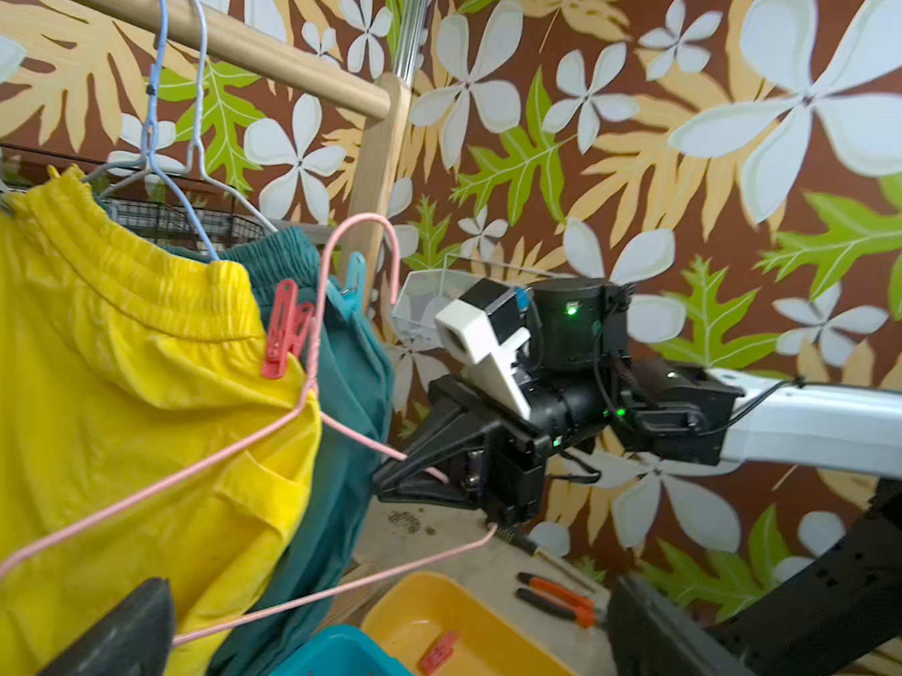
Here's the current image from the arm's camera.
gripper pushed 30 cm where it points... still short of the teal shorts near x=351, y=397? No.
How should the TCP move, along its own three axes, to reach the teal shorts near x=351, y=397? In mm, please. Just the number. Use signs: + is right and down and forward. (-28, 60, 163)
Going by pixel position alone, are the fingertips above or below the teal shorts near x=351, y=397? Below.
